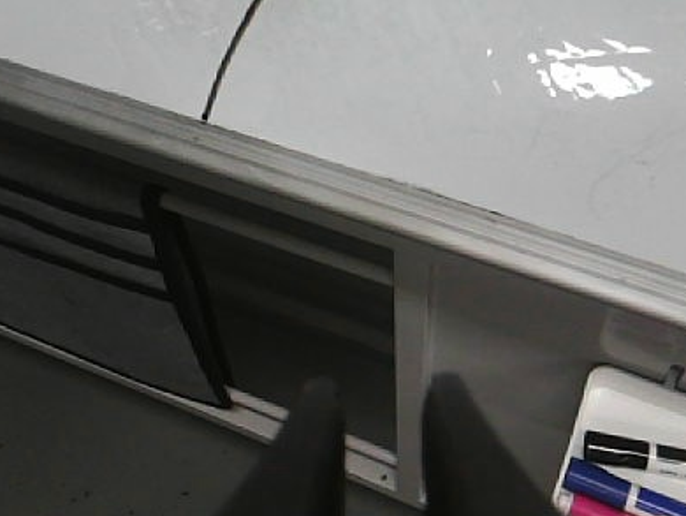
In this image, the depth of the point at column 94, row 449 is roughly 120.2 centimetres.
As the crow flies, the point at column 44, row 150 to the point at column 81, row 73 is 13.6 centimetres.
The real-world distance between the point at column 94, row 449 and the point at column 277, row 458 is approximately 118.1 centimetres.
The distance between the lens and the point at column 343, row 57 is 34.3 centimetres.
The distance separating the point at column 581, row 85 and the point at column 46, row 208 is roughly 37.3 centimetres.
